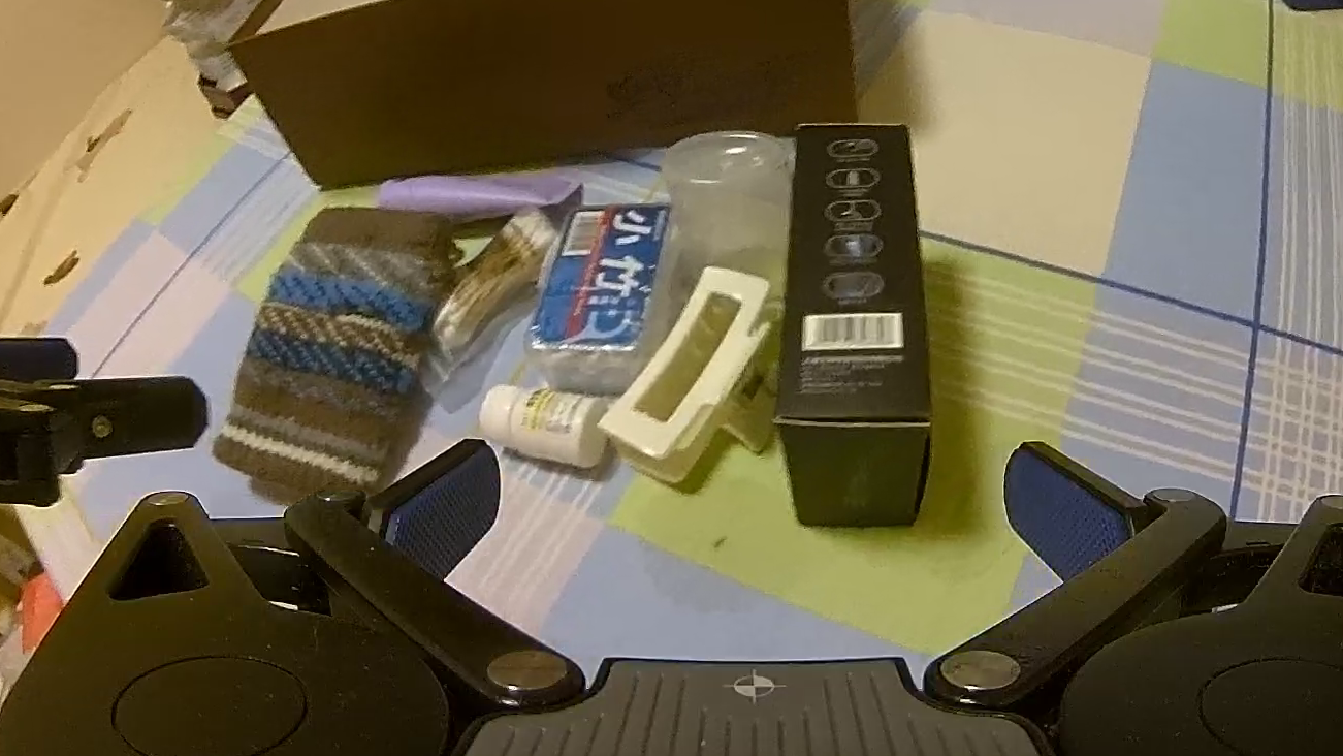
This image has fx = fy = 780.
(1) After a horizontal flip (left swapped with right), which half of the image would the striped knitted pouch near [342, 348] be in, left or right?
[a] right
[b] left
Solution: a
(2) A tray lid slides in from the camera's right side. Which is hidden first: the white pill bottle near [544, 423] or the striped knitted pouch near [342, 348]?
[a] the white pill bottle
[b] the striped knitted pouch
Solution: a
